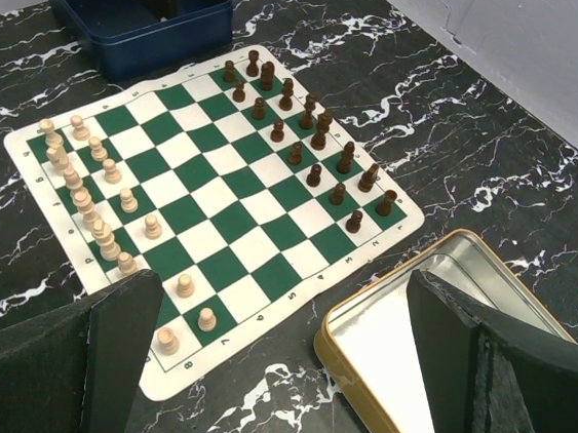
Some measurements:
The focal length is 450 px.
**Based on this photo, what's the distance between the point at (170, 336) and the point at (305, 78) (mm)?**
376 mm.

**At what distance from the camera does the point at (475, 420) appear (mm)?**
91 mm.

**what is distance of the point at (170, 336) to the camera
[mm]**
366 mm.

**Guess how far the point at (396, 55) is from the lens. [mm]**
639 mm.

